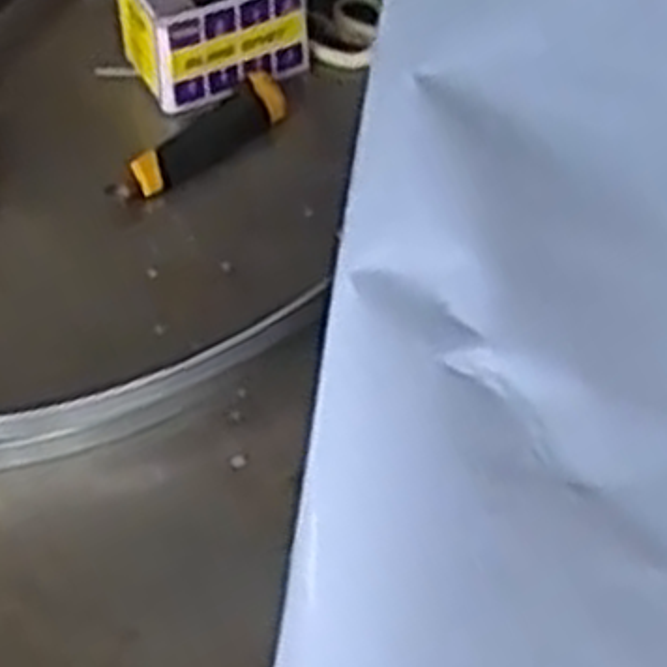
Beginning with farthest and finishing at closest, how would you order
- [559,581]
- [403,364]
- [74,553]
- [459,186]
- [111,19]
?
1. [111,19]
2. [74,553]
3. [459,186]
4. [403,364]
5. [559,581]

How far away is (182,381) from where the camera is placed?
81.0 centimetres

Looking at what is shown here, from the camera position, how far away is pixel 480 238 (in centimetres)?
66.9

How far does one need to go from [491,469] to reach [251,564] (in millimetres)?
207

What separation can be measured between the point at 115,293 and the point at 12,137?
0.636ft

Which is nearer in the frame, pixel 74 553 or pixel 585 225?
pixel 585 225

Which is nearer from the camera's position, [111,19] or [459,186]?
[459,186]

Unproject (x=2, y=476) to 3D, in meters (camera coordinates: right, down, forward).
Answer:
(-0.188, 0.082, 0.822)

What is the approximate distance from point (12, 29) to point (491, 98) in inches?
20.29

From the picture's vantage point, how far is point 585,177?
688mm

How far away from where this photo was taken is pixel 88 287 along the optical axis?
0.92 metres

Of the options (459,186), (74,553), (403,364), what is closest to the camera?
(403,364)

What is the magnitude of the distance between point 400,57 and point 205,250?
0.24 meters

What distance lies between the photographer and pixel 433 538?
562 mm

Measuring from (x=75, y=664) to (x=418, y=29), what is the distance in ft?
1.21

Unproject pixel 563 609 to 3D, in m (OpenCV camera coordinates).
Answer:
(0.086, 0.103, 0.530)

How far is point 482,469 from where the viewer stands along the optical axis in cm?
57.6

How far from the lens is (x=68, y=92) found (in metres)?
1.07

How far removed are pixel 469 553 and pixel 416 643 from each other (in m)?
0.04

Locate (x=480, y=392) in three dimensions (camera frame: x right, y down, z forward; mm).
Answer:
(61, 25, 601)

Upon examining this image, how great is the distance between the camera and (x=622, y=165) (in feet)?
2.26

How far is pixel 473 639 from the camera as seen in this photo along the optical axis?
0.53 meters

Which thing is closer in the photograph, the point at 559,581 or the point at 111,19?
the point at 559,581
